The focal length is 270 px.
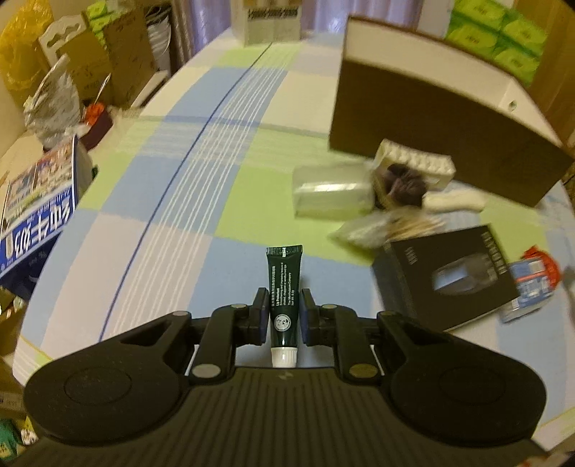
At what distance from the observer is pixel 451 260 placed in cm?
17.8

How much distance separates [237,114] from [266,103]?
0.044 m

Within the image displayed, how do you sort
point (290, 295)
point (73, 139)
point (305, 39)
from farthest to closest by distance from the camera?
point (305, 39) → point (73, 139) → point (290, 295)

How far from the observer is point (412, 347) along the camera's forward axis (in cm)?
6.8

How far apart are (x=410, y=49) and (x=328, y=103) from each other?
0.189 metres

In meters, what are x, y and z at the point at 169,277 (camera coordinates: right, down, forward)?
(-0.099, 0.038, 0.208)

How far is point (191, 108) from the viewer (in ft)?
1.092

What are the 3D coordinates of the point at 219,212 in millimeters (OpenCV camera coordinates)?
(-62, -17, 244)

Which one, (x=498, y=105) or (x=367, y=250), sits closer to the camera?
(x=367, y=250)

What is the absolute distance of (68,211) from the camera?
298 millimetres

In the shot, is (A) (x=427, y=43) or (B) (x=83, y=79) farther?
(B) (x=83, y=79)

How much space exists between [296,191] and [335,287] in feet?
0.284

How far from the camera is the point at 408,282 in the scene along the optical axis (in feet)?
0.552

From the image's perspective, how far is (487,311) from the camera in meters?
0.156

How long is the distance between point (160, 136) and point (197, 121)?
0.169 ft

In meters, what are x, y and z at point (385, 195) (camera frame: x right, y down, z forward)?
(0.082, -0.030, 0.212)

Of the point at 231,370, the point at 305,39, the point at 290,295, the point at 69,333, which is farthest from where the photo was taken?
the point at 305,39

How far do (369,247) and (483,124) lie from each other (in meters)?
0.182

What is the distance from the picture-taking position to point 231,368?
0.063 metres

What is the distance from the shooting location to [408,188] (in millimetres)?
223

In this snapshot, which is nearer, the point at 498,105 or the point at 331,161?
the point at 331,161

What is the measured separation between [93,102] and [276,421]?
3.578ft

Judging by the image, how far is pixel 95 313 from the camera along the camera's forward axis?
18.3 cm
